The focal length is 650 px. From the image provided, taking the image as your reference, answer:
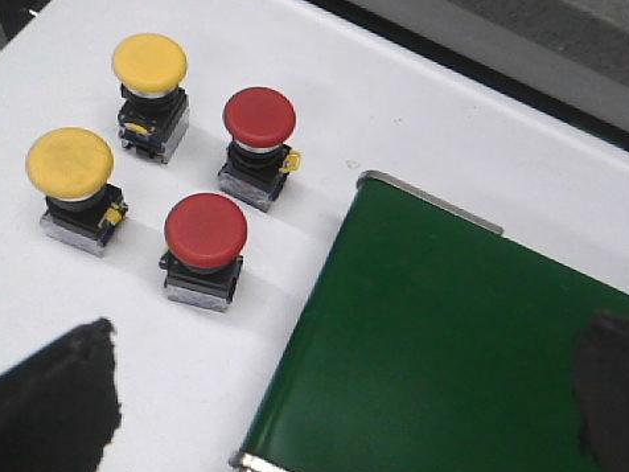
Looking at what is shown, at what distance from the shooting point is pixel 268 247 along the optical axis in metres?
0.387

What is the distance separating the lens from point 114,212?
0.344 meters

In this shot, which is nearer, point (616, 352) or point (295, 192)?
point (616, 352)

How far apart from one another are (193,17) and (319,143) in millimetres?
130

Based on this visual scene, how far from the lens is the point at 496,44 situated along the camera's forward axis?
448 millimetres

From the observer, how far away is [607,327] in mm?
95

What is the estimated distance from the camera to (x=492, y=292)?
32.4cm

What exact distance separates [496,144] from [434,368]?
8.22 inches

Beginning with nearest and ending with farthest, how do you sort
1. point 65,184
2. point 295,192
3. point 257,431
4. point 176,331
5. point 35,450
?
point 35,450, point 257,431, point 65,184, point 176,331, point 295,192

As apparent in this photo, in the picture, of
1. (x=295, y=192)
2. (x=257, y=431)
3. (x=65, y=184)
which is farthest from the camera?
(x=295, y=192)

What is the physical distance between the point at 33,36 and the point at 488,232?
0.313m

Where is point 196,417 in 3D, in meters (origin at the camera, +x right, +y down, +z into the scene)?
(-0.060, 0.093, 0.341)

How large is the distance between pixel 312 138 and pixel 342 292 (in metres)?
0.149

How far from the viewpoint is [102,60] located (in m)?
0.428

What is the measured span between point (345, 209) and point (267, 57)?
0.128 metres

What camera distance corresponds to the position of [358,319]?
0.306 meters

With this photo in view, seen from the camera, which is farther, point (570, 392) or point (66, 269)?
point (66, 269)

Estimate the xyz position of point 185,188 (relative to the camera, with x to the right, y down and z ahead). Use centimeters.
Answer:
(-7.8, -2.9, 39.6)

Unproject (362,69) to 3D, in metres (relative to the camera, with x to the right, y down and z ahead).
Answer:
(0.035, -0.120, 0.462)

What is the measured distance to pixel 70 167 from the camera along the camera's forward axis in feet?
1.015

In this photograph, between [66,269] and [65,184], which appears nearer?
[65,184]

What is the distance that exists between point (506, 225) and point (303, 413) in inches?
8.20

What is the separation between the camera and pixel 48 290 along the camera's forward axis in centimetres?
35.6
